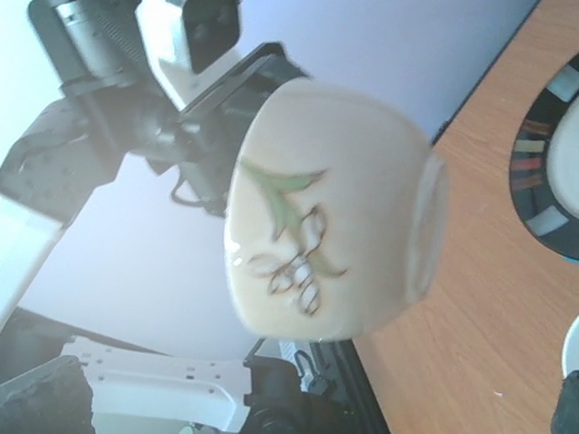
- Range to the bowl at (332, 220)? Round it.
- About 17 cm
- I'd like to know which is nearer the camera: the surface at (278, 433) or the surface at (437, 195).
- The surface at (437, 195)
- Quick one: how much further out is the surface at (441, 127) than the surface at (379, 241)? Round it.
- About 59 cm
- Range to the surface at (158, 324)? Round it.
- About 87 cm
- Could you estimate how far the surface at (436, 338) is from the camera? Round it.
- About 53 cm
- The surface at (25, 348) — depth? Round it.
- About 47 cm
